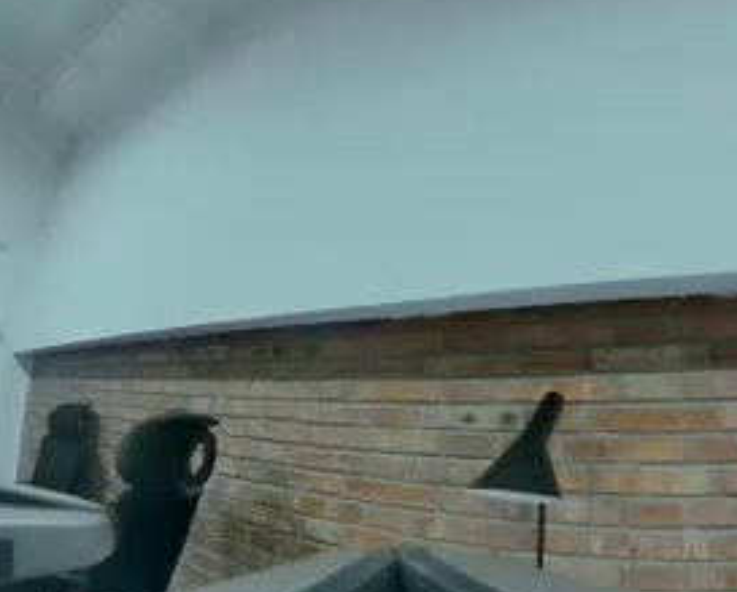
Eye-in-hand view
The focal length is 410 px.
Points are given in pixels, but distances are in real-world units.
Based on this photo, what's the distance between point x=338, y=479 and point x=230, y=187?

Approx. 102.6 cm.

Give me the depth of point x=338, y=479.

Approx. 92.3 cm.

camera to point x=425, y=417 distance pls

Approx. 87.4 cm.

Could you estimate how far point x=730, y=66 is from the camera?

Approx. 64.4 cm.

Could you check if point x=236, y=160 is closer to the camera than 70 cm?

No.

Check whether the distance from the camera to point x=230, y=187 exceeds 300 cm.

No.

